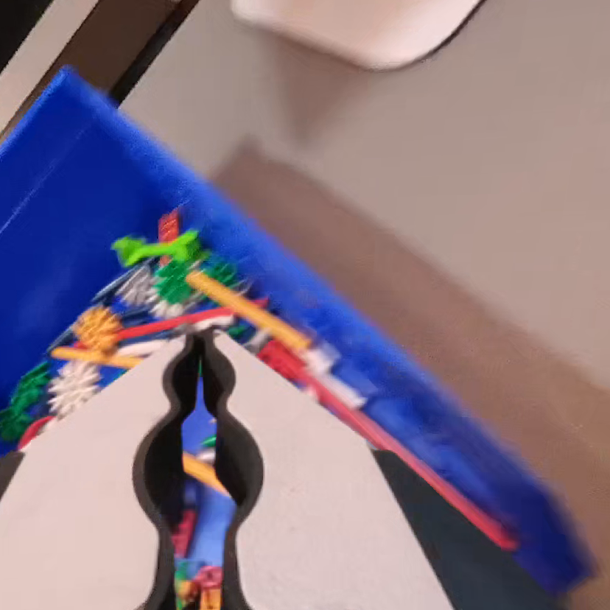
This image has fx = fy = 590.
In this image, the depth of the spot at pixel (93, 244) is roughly 13.5 inches.
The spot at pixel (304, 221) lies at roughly 12.9 inches from the camera.
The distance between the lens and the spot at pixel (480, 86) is 12.7 inches.
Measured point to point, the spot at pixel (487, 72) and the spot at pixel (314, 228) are 4.1 inches apart.
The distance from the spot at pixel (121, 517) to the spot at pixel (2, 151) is 10.7 inches.
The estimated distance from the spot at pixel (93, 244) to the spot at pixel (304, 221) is 4.9 inches.
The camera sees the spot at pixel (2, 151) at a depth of 11.4 inches.
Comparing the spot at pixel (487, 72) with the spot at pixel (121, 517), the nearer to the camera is the spot at pixel (121, 517).
